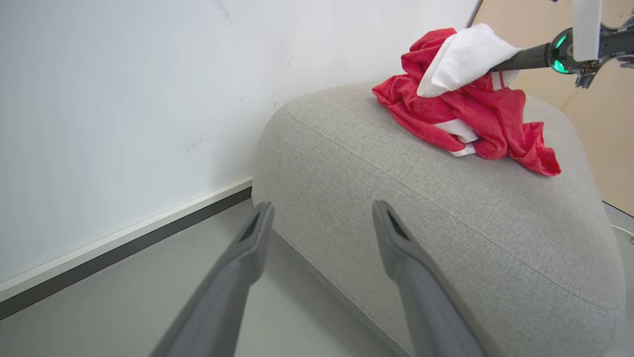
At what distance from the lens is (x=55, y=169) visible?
318 millimetres

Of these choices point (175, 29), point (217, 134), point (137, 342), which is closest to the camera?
point (175, 29)

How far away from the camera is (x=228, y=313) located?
6.6 centimetres

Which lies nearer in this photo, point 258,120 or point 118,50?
point 118,50

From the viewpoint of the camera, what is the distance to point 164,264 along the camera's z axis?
49.0 centimetres

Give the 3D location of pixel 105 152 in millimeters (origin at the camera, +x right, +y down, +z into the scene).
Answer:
(-321, -57, 356)

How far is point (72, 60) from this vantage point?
27.2 centimetres

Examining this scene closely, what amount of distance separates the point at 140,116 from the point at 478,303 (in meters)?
0.524

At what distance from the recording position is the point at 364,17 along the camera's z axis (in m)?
0.619

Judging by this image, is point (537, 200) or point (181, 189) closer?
point (537, 200)

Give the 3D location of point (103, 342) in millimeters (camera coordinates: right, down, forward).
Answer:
(-344, 247, 369)

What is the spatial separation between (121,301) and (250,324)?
0.771 ft

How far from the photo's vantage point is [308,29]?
0.514 meters

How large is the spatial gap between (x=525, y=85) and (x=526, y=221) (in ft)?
4.305

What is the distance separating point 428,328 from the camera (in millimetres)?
59

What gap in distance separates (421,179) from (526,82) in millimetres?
1350

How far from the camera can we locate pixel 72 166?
1.087ft
